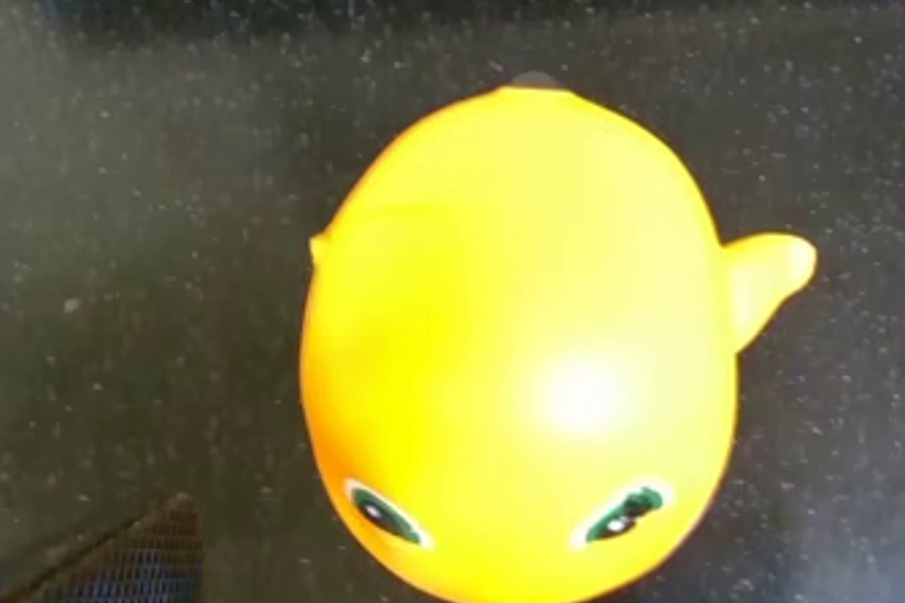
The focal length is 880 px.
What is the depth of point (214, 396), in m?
0.240
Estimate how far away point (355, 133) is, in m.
0.257
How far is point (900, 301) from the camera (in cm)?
23.3
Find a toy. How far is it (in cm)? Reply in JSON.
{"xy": [533, 312], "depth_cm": 9.9}
